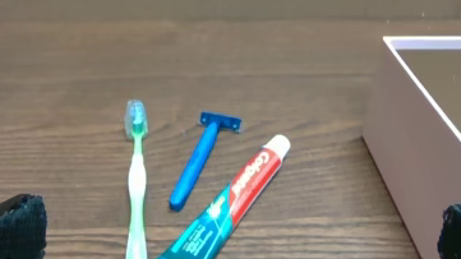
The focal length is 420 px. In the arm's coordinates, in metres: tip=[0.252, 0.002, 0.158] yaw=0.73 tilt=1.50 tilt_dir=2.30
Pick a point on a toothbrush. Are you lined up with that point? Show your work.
Toothbrush: at (136, 126)
Spot straight below the gripper: below the image
Gap right in the image ≈ -0.089 m
Gap up in the image ≈ 0.231 m
Image right, in the arm's axes = (cos(yaw), sin(yaw)) = (cos(0.73), sin(0.73)) = (0.745, 0.667)
Image up, in the arm's axes = (-sin(yaw), cos(yaw)) = (-0.667, 0.745)
Move = gap right × image right + gap up × image up = -0.089 × (0.745, 0.667) + 0.231 × (-0.667, 0.745) = (-0.220, 0.113) m
New position = tip + move = (0.252, 0.002) + (-0.220, 0.113) = (0.032, 0.115) m
Distance to move = √((-0.220)² + 0.113²) = 0.247 m
Lined up (within 0.02 m)? 0.247 ≥ 0.02, so no
